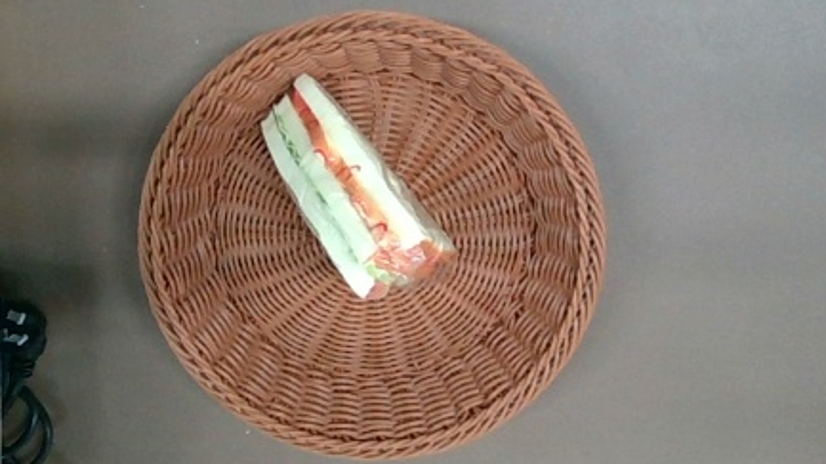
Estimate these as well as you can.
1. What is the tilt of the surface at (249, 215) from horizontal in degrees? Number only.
5
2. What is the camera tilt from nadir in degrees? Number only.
16
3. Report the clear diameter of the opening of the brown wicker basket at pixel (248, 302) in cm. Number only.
27
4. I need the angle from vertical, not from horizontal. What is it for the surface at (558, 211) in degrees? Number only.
27
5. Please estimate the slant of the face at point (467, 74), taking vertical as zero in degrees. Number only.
27
